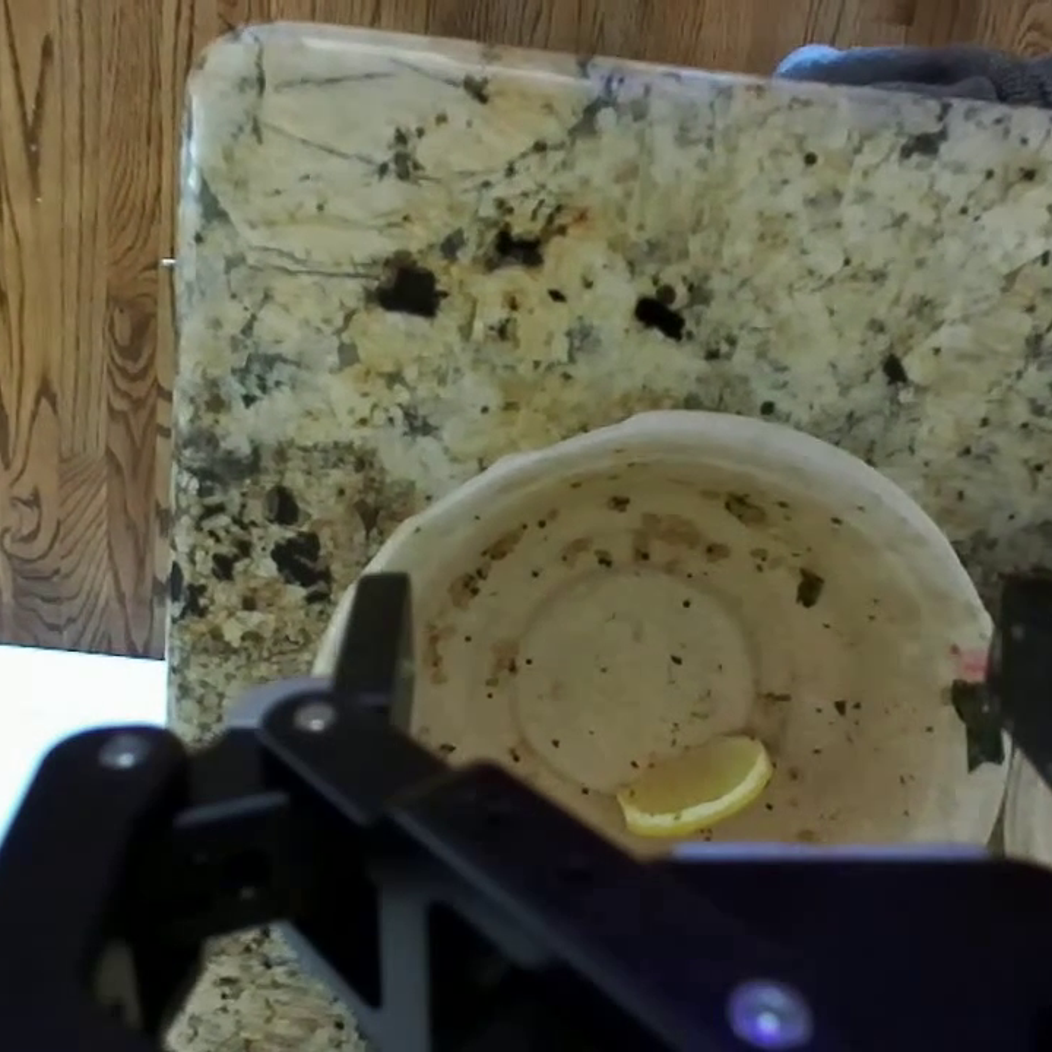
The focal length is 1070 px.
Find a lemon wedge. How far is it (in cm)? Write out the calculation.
Location: (704, 783)
Edges: (625, 818), (768, 759)
Size in the image = √((768 - 625)² + (818 - 759)²) = 155 px
True size ≈ 5.2 cm
Distance from the camera = focal length × true size / size in the image = 1070 × 5.2 / 155 = 35.9 cm
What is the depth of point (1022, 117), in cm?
32.5
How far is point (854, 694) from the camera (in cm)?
35.5
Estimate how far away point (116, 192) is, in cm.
119.9
